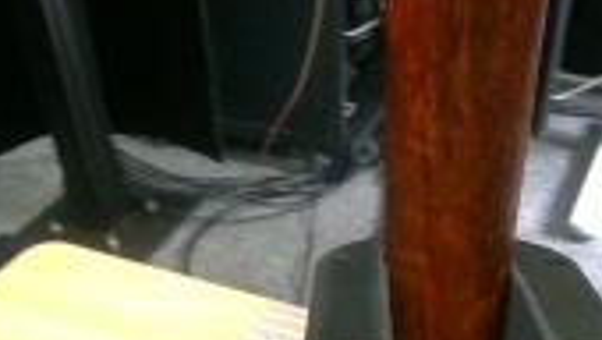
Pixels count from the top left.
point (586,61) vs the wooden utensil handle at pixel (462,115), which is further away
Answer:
I think point (586,61).
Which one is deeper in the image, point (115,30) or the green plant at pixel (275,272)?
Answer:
I can't see the green plant here.
